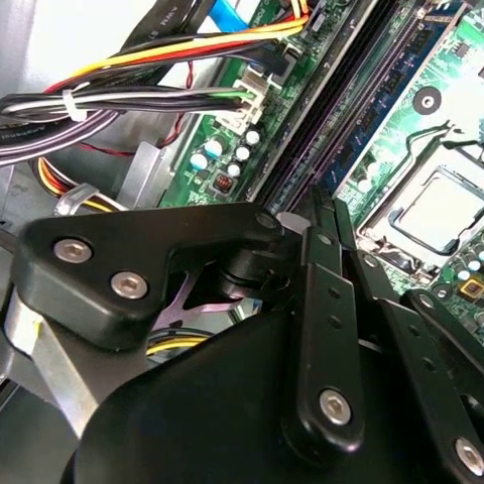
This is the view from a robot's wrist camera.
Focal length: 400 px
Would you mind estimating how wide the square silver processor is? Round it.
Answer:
About 6 cm.
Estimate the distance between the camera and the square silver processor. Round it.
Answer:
The square silver processor sits about 19 cm away.
